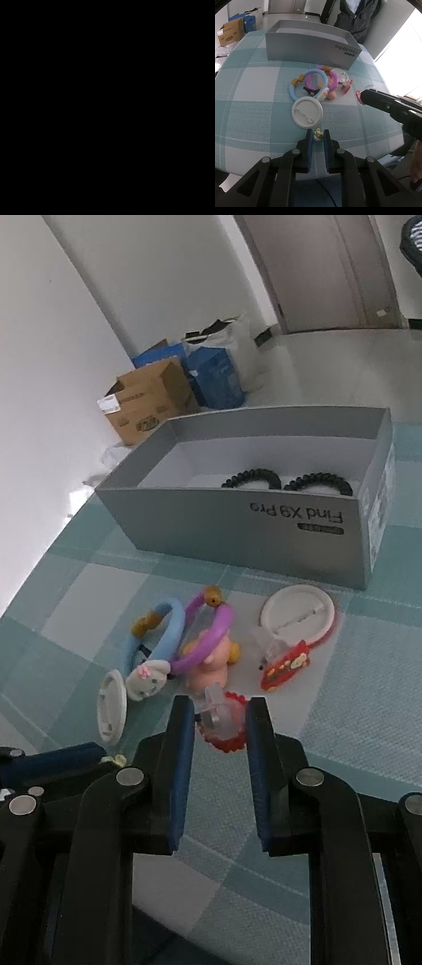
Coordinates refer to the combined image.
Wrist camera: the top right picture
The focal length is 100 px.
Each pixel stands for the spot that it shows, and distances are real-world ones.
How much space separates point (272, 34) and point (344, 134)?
0.202 meters

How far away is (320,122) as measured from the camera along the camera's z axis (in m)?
0.139

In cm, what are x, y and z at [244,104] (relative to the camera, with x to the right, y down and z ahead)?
(-11.3, 0.0, 11.8)

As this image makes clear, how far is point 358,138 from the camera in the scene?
5.62 inches

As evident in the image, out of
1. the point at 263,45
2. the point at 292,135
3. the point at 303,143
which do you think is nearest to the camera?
the point at 303,143

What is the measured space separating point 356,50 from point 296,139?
0.616 ft

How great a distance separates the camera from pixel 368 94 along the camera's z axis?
0.358 feet

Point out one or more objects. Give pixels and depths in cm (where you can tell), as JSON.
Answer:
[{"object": "checked tablecloth", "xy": [254, 111], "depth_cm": 11.9}, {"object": "purple ring", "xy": [336, 79]}, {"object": "blue ring", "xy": [292, 91]}, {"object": "small yellow flower charm", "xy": [318, 135], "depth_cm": 12.2}]

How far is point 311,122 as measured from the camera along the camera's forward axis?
4.84 inches

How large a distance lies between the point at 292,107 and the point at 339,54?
135 millimetres

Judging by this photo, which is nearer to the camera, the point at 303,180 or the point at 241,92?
the point at 303,180

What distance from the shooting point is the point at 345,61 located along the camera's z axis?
0.622ft

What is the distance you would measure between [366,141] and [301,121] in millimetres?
113

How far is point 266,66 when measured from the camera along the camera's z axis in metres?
0.160

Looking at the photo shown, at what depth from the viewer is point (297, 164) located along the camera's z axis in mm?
65

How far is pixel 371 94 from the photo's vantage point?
0.106 metres

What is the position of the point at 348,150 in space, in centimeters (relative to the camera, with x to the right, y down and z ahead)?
(4.5, 6.9, 13.0)

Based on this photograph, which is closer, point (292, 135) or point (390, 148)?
point (292, 135)
